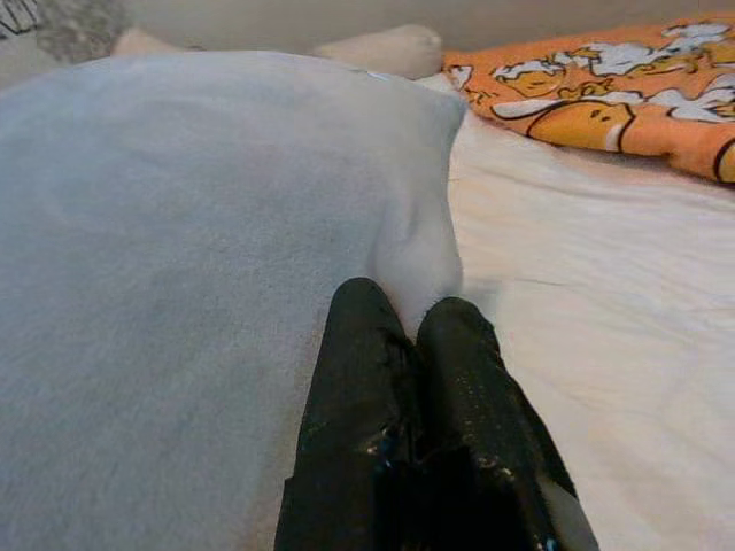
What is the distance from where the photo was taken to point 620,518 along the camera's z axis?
0.252 meters

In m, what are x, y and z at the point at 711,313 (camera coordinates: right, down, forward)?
(0.261, 0.030, 0.353)

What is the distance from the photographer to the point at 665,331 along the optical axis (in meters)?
0.348

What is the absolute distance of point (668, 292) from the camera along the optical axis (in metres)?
0.380

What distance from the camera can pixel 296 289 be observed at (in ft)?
0.341

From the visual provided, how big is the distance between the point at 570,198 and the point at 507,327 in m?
0.227

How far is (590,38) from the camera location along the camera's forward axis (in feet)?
3.357

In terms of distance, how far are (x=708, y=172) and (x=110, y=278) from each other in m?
0.571

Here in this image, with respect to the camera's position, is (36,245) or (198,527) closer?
(198,527)

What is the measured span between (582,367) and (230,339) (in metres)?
0.305

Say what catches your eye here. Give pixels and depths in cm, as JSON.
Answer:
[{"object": "grey cloth", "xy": [173, 230], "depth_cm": 11.3}]

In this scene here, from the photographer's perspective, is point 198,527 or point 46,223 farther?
point 46,223

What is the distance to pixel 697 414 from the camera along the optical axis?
0.954 ft

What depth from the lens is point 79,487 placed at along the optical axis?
0.077 meters

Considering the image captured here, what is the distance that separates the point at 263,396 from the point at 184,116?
92mm

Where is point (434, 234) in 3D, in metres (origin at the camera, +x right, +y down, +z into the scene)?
(0.017, -0.009, 0.114)

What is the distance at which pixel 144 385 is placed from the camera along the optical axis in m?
0.089

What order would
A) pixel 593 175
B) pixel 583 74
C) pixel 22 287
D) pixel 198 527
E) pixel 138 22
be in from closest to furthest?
1. pixel 198 527
2. pixel 22 287
3. pixel 593 175
4. pixel 583 74
5. pixel 138 22
